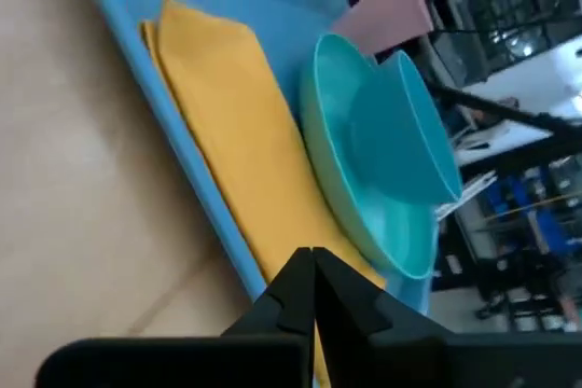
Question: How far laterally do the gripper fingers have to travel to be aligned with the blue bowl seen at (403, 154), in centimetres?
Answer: 9.3 right

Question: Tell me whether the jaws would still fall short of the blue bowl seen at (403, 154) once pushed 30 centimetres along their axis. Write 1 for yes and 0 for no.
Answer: 0

